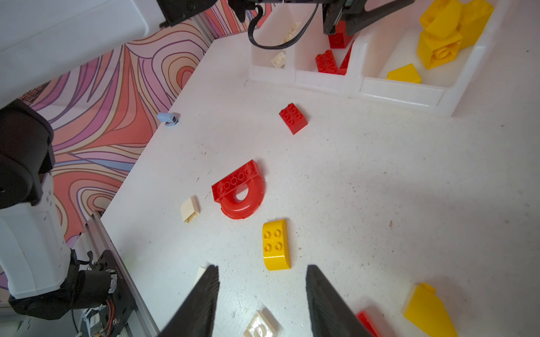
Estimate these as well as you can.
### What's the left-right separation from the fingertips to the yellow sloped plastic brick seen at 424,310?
Right 141 mm.

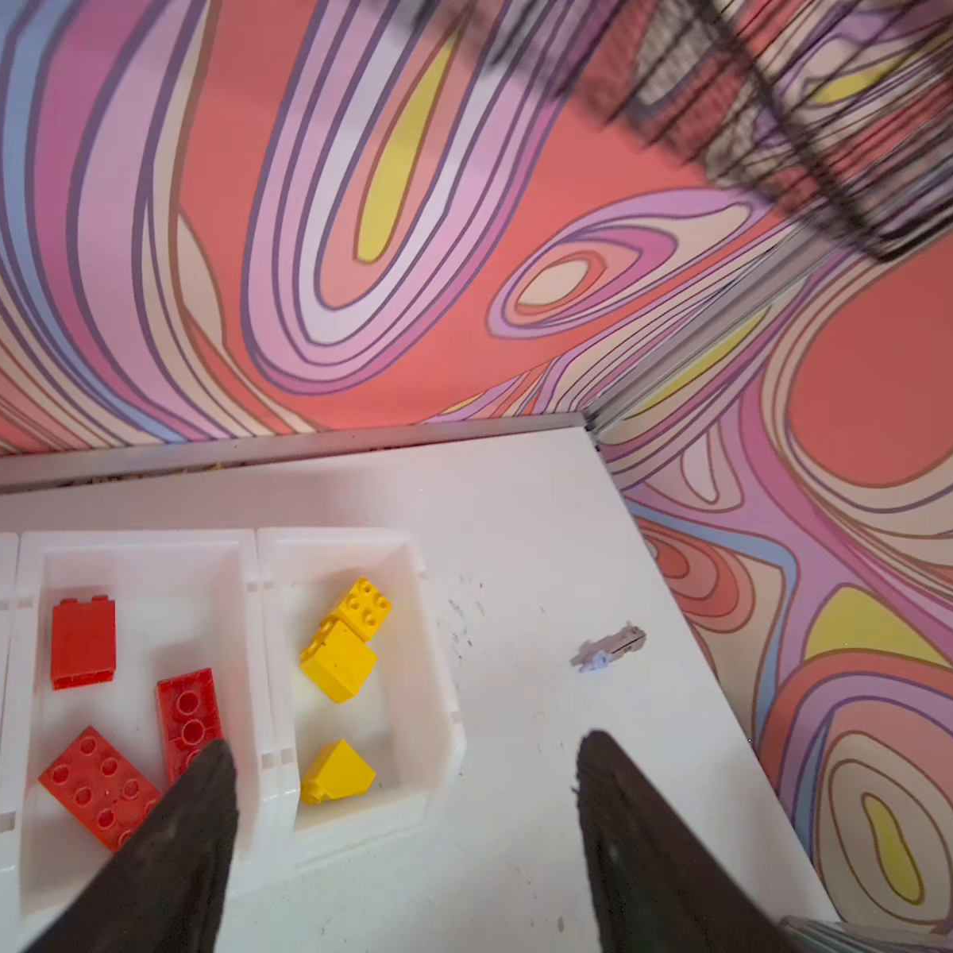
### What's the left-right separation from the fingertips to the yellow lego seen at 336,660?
Left 44 mm.

